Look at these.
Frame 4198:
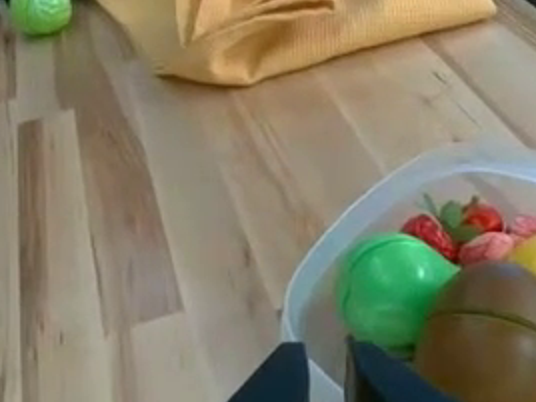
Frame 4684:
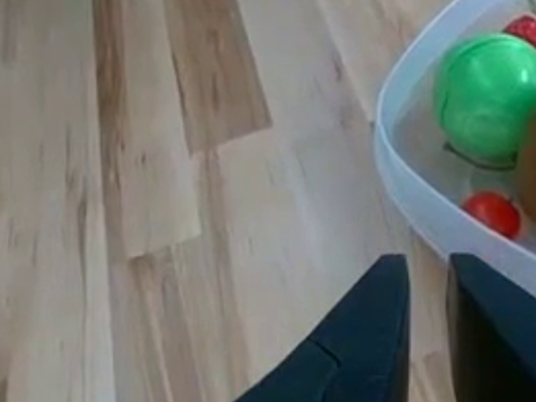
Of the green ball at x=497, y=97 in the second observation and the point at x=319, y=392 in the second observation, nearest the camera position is the point at x=319, y=392 in the second observation.
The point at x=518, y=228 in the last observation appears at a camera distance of 25.1 centimeters.
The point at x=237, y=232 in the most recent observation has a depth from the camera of 30.5 centimeters.
